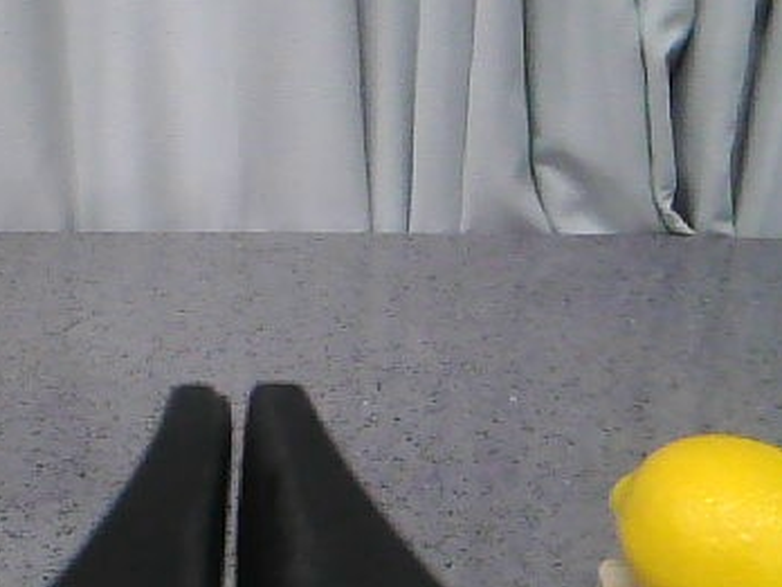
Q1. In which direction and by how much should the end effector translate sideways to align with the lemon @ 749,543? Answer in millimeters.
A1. Right 158 mm.

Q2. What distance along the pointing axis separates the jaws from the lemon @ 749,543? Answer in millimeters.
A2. About 178 mm.

